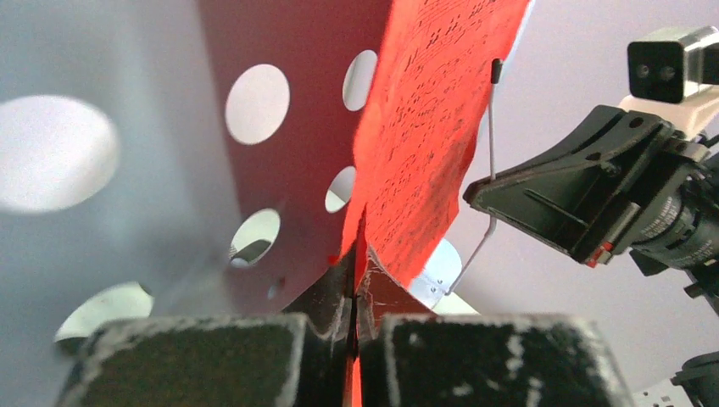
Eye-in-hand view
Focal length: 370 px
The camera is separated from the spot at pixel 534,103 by 68.1 centimetres.
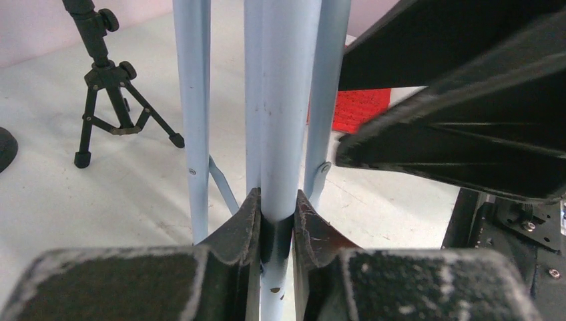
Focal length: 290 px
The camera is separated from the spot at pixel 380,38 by 12.9 centimetres.
